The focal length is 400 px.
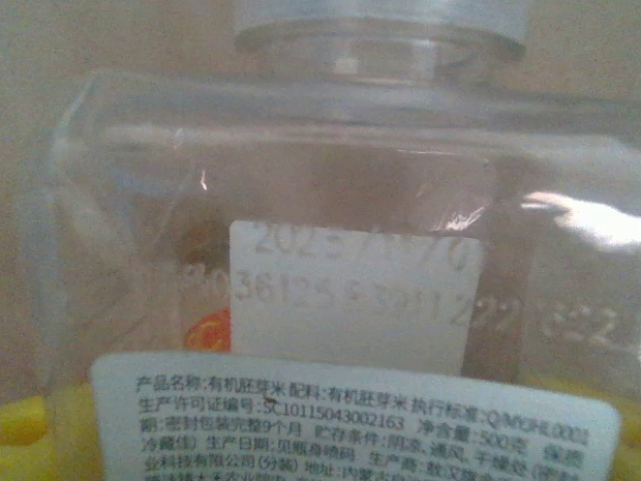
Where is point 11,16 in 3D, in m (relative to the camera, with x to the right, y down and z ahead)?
(-0.258, -0.188, 0.337)

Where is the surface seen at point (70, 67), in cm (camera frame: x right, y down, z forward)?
(-20.4, -14.1, 32.8)

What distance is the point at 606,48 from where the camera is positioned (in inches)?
13.74

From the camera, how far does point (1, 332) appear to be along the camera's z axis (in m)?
0.283

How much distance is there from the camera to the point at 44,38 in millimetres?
334

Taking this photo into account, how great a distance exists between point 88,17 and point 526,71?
0.376 meters

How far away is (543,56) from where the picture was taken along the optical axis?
13.59 inches

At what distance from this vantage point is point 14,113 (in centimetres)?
31.9

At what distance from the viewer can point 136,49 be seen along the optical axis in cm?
33.4

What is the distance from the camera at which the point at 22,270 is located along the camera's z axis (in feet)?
0.956

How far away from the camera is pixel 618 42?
0.350 meters

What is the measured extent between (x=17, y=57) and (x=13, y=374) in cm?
25.1

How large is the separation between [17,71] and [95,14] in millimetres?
79
